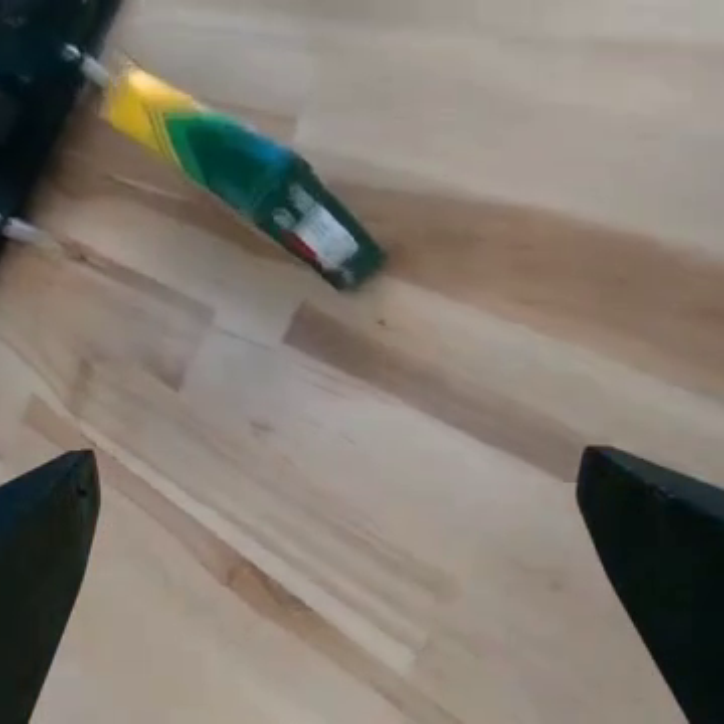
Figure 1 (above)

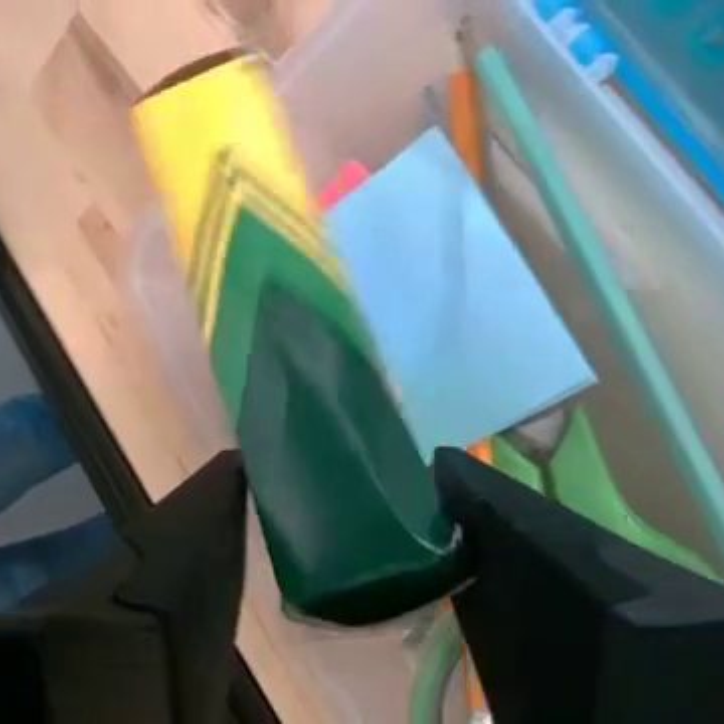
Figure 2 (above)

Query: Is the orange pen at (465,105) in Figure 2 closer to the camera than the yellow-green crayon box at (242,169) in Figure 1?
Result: Yes
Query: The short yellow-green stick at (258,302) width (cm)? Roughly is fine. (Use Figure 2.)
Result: Around 2 cm
